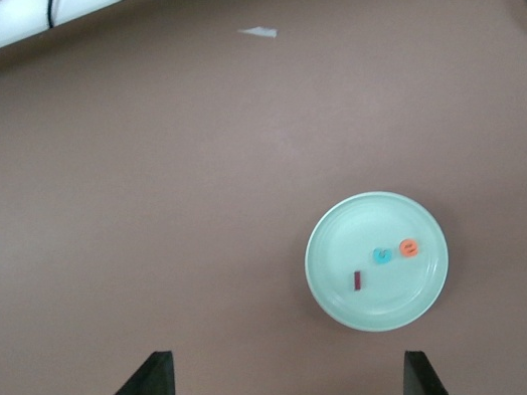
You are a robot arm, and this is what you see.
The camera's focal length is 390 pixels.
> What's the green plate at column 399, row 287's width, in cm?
19.6
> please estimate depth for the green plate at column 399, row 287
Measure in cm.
56.1
